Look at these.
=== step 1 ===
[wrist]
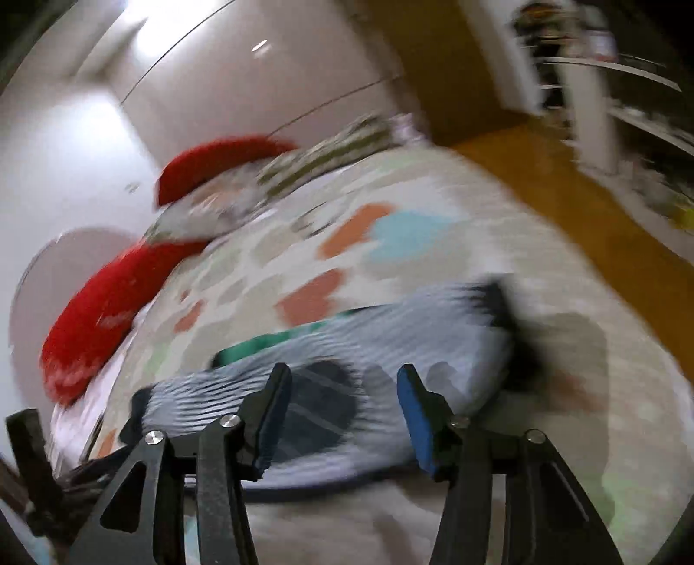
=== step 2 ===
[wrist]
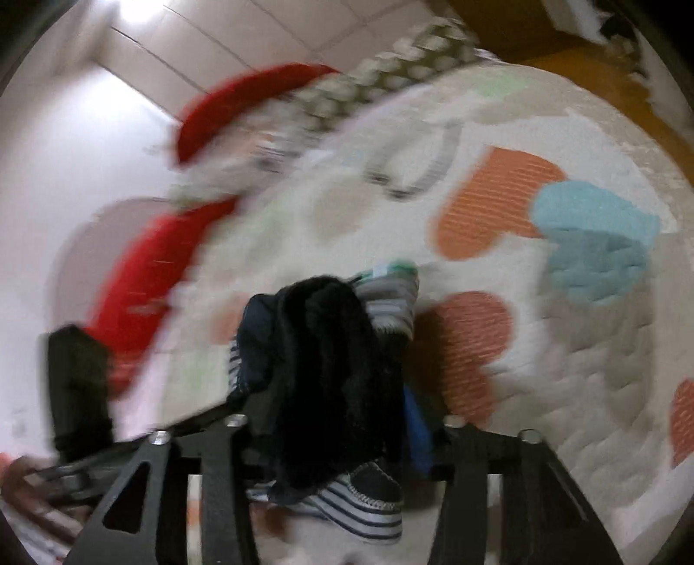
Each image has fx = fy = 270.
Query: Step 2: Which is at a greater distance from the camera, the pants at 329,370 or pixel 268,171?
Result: Pixel 268,171
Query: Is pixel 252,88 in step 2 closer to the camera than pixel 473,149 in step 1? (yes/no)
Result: Yes
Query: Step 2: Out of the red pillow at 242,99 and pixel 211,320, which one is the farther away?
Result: The red pillow at 242,99
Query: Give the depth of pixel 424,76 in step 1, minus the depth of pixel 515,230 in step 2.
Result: 1.68m
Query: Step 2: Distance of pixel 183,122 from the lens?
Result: 0.52m
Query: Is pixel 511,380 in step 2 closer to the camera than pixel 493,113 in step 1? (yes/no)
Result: Yes
